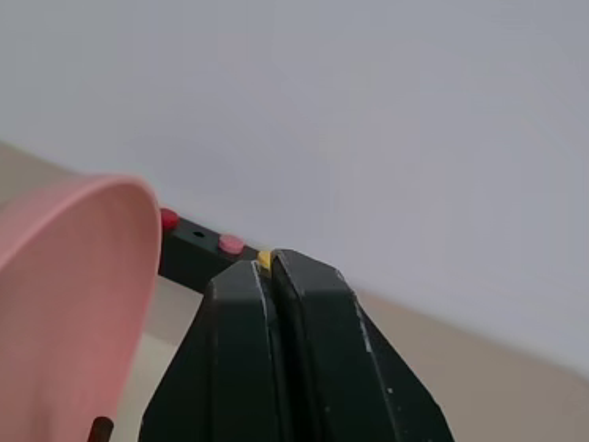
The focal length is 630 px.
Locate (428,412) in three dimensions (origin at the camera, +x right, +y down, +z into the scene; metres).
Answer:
(0.014, 0.020, 0.066)

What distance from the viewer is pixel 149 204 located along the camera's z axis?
21.2 centimetres

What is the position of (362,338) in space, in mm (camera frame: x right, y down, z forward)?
(7, 13, 71)

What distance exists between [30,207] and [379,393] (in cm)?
8.2

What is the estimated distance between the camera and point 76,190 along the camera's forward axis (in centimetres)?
13.3

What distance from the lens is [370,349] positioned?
0.229 feet

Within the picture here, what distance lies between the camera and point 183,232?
53.1 cm

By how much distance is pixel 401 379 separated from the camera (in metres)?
0.068

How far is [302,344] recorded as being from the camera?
70mm

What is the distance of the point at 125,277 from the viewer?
0.734 feet

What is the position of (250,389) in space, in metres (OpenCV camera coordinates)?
(-0.005, 0.017, 0.064)

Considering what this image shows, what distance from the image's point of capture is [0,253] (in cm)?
10.0

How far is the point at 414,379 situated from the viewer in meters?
0.069
